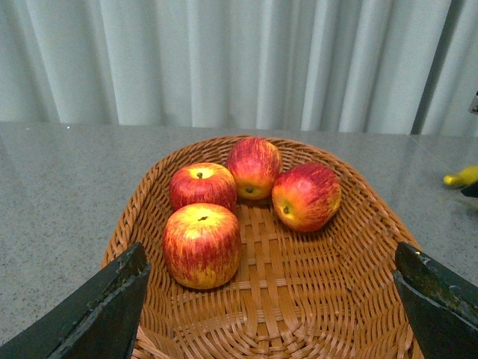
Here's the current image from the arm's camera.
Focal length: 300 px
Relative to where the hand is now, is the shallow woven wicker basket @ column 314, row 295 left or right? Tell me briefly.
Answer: Right, I think.
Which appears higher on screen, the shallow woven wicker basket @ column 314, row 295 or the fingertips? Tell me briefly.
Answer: In the image, the fingertips appear higher than the shallow woven wicker basket @ column 314, row 295.
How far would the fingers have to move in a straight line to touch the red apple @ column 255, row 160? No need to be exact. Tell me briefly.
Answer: Approximately 245 mm.
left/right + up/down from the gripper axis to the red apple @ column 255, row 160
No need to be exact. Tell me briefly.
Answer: Move 10 mm to the right and 78 mm down.
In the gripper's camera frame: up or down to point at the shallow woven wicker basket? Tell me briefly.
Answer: Needs to go down.
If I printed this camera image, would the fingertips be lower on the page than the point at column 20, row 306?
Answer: No.
